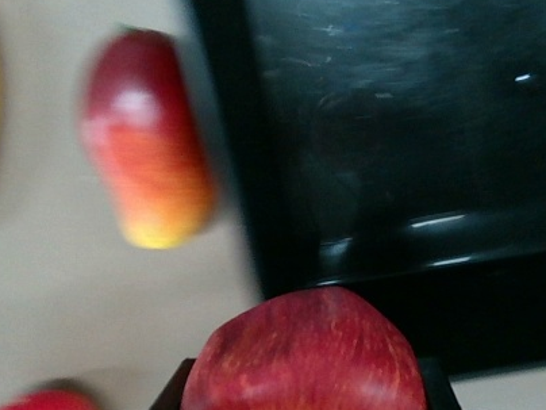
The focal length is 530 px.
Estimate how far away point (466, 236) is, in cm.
33.4
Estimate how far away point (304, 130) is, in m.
0.314
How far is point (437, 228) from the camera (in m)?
0.333
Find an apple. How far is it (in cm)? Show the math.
Position in the image: (304, 403)
Opposite edges: (184, 394), (425, 394)
Apparent span = 425 − 184 = 241 px
Real span ≈ 6.0 cm
Distance from the camera = focal length × real span ÷ apparent span = 530 × 6.0 ÷ 241 = 13.2 cm
